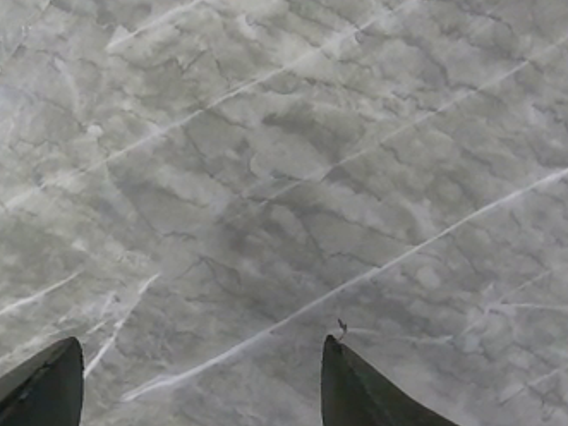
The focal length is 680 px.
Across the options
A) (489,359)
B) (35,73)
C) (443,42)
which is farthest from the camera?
(489,359)

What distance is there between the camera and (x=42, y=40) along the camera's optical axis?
0.640ft

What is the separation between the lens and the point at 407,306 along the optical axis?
0.793ft

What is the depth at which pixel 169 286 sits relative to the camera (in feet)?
0.732

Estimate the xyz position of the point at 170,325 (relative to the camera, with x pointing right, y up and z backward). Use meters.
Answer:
(-0.039, -0.039, -0.227)

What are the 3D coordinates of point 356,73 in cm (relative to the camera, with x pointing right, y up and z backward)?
(2.2, 4.3, -21.6)

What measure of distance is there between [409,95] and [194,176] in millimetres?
72

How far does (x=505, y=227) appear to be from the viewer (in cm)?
24.0

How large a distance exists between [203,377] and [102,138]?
90 millimetres

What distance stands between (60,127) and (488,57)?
0.135 metres

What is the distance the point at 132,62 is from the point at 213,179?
0.142 feet

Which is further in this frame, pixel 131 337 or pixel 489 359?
pixel 489 359

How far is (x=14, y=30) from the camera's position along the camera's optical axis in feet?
0.633

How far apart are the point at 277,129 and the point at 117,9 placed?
0.195ft

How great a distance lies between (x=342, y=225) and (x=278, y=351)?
0.164ft

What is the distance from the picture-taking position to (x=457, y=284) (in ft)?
0.797

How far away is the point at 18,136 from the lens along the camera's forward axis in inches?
7.91

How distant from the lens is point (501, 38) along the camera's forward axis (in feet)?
0.727

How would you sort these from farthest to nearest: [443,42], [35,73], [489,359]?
[489,359], [443,42], [35,73]

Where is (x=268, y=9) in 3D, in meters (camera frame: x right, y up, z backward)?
(-0.005, 0.060, -0.205)

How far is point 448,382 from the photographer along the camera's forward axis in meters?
0.254
